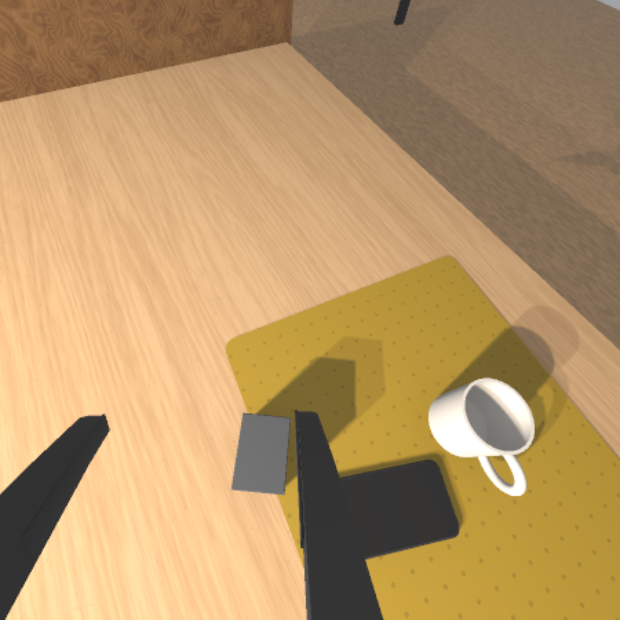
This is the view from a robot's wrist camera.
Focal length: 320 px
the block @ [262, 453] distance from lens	302 mm
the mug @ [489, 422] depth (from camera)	400 mm
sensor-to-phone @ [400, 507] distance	354 mm
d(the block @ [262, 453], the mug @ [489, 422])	273 mm
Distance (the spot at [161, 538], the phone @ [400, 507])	242 mm
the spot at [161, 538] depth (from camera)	325 mm
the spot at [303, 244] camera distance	498 mm
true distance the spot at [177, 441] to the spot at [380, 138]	641 mm
